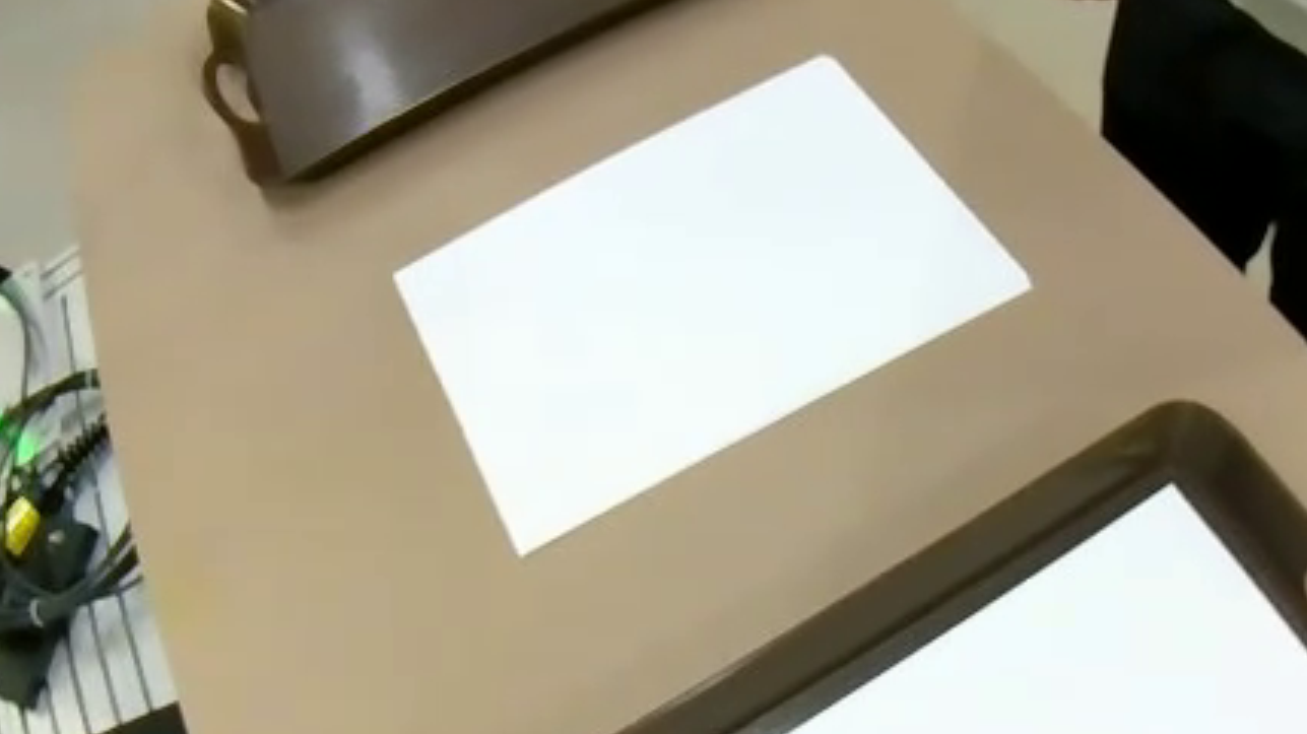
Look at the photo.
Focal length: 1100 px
how far away is the sheet at [708, 284] from the camera in this shot
No need to be exact. Answer: Approx. 58 centimeters
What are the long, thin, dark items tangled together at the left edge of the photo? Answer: Electrical cables
Give me a length estimate for the sheet at [708, 284]. No need to be exact. Answer: Approx. 30 centimeters
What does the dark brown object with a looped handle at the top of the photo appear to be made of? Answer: It appears to be made of smooth, rigid plastic.
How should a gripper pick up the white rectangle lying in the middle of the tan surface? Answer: It should slide one edge free or lift a corner gently, taking care not to crease it.
